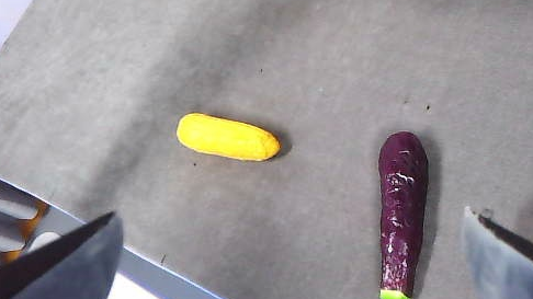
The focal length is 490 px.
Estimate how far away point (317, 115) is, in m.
0.546
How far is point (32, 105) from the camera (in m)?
0.766
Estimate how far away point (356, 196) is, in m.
0.488
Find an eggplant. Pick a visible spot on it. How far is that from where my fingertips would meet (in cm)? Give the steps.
Where the fingertips would meet: pixel (298, 224), depth ≈ 13.4 cm
Eggplant: pixel (401, 158), depth ≈ 44.3 cm
Forward = object depth - fingertip depth = 44.3 - 13.4 = 30.9 cm
Right of the fingertips ≈ 9.2 cm
Down from the fingertips ≈ 0.1 cm
Total distance = sqrt(forward^2 + right^2 + down^2) = sqrt(30.9^2 + 9.2^2 + 0.1^2) = 32.2 cm
